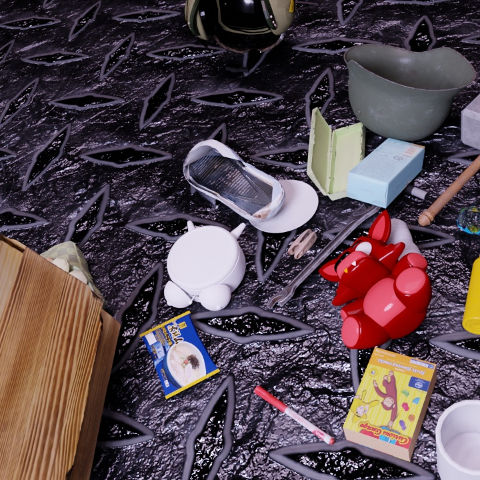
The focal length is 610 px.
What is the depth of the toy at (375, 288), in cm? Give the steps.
Endpoints: (374, 219), (412, 331)
Physical size ≈ 17.8 cm
Size in the image = √((412 - 374)² + (331 - 219)²) = 118 px
Distance from the camera = focal length · physical size / size in the image = 610 · 17.8 / 118 = 92.0 cm
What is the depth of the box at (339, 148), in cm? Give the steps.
Endpoints: (314, 108), (345, 197)
Physical size ≈ 17.6 cm
Size in the image = √((345 - 314)² + (197 - 108)²) = 94 px
Distance from the camera = focal length · physical size / size in the image = 610 · 17.6 / 94 = 114.2 cm
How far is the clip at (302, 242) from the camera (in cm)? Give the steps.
Endpoints: (290, 255), (315, 231)
Physical size ≈ 5.9 cm
Size in the image = √((315 - 290)² + (255 - 231)²) = 35 px
Distance from the camera = focal length · physical size / size in the image = 610 · 5.9 / 35 = 102.8 cm
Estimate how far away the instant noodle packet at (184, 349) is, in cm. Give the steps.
Endpoints: (162, 322), (194, 385)
Physical size ≈ 10.9 cm
Size in the image = √((194 - 162)² + (385 - 322)²) = 71 px
Distance from the camera = focal length · physical size / size in the image = 610 · 10.9 / 71 = 93.6 cm
